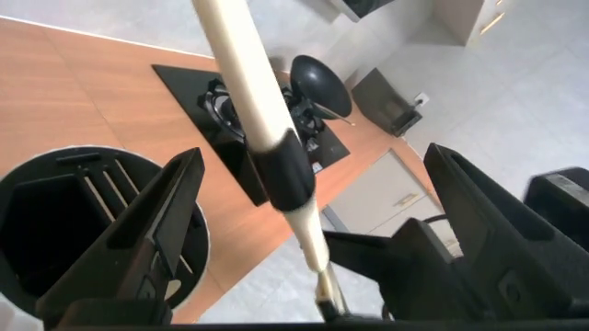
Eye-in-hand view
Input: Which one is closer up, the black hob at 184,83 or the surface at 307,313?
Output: the black hob at 184,83
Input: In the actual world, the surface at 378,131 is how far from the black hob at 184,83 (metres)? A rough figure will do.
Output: 1.3m
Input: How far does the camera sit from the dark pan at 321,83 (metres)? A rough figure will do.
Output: 1.0m
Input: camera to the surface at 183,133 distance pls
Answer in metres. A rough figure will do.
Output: 0.6m
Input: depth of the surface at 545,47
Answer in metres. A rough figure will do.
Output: 1.5m
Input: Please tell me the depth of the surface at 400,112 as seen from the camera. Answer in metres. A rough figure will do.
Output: 1.8m
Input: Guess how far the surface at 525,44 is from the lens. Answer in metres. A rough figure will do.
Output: 1.6m
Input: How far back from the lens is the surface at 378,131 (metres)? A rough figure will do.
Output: 1.7m
